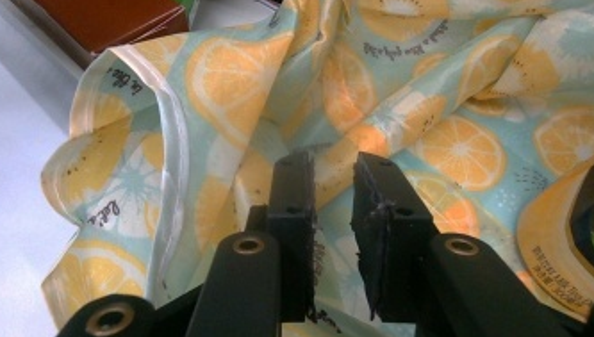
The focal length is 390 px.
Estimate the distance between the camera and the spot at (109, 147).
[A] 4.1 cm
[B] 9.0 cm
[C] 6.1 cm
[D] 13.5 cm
D

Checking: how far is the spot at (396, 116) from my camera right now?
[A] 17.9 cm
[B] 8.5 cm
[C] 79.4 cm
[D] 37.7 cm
A

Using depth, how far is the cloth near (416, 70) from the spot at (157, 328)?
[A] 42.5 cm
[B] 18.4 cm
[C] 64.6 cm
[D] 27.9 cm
B

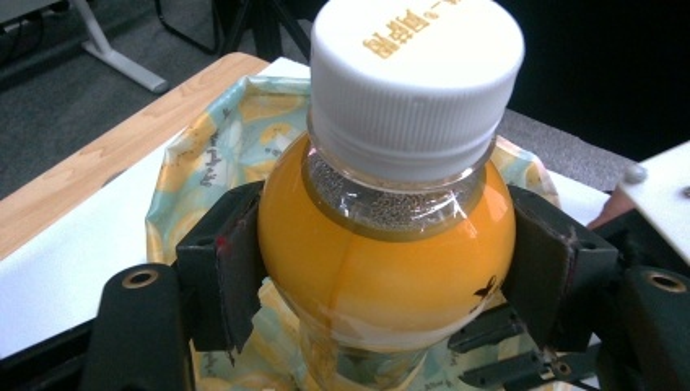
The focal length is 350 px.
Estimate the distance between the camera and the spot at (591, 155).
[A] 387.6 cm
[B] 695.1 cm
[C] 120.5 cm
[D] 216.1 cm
C

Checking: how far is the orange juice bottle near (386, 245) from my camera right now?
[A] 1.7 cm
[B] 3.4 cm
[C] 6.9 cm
C

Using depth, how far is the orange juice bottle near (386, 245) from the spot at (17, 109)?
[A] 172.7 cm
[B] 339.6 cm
A

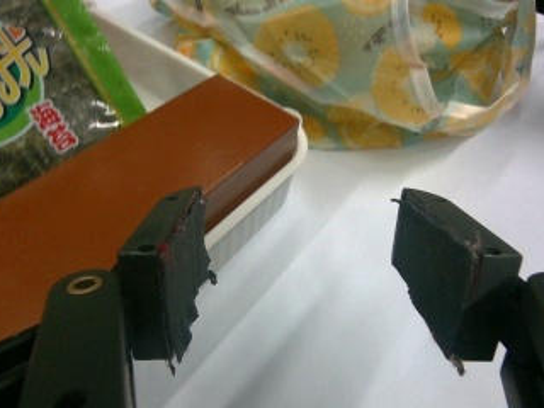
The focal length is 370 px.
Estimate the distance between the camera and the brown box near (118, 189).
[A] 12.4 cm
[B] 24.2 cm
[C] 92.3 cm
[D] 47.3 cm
A

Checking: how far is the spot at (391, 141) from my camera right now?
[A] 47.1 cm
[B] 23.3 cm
B

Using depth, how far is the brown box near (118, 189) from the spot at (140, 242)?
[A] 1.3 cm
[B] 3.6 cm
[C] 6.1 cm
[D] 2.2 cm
C

